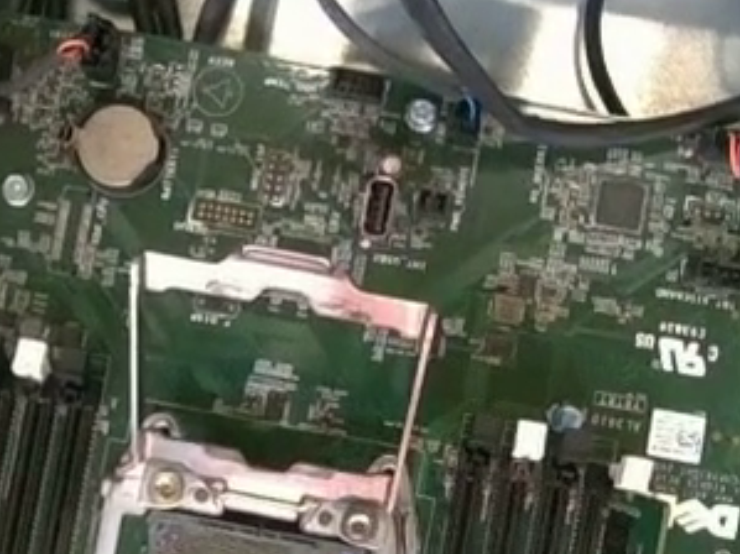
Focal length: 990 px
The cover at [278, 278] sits 0.238 m from the camera.
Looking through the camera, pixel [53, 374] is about 0.228 m away.
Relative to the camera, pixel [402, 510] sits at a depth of 0.228 m.
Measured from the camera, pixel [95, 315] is 0.238 m away.
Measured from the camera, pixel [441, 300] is 0.239 m away.
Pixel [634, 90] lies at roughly 0.259 m from the camera.
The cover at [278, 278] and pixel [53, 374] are 0.058 m apart.
